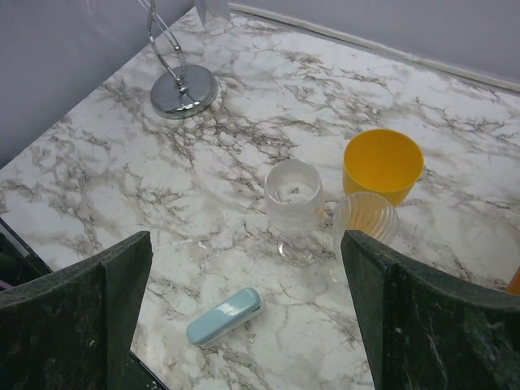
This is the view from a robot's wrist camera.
If this photo were flipped top-to-bottom, on which side of centre would the yellow cup be: left or right?
Right

Which side of centre, left or right, is the only one the yellow cup is absent from?
Left

